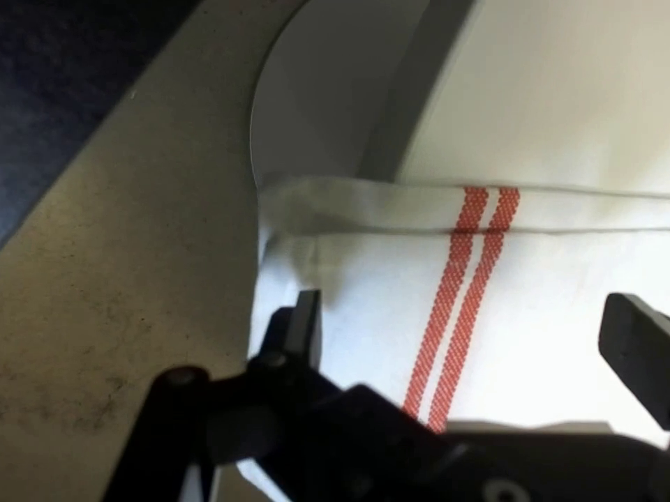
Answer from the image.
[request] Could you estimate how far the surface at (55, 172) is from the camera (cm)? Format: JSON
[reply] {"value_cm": 10.8}
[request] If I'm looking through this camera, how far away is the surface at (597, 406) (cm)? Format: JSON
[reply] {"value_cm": 23.5}
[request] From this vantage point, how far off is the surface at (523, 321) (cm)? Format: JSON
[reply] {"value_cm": 19.9}
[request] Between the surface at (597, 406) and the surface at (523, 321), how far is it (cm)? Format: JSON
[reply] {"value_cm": 7.5}
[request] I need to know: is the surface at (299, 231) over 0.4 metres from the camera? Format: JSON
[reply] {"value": false}
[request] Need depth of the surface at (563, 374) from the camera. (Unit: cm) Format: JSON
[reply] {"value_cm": 21.8}
